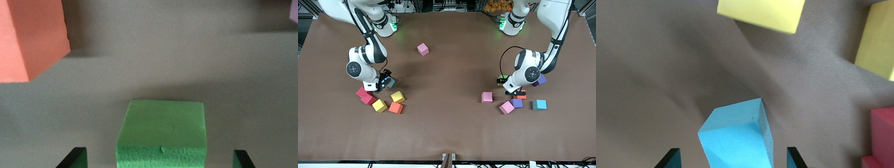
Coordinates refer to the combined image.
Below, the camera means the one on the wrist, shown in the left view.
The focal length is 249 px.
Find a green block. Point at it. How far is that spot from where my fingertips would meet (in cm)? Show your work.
Where the fingertips would meet: pixel (160, 162), depth ~ 16.4 cm
Green block: pixel (161, 162), depth ~ 16.1 cm
Forward = object depth - fingertip depth = 16.1 - 16.4 = -0.3 cm
Right of the fingertips ~ 0.1 cm
Down from the fingertips ~ -0.1 cm
Distance = sqrt(forward**2 + right**2 + down**2) = sqrt((-0.3)**2 + 0.1**2 + (-0.1)**2) = 0.3 cm
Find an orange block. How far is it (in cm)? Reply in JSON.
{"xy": [13, 24], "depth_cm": 13.0}
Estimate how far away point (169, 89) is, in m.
0.208
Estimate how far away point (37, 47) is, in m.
0.153
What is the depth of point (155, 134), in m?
0.170
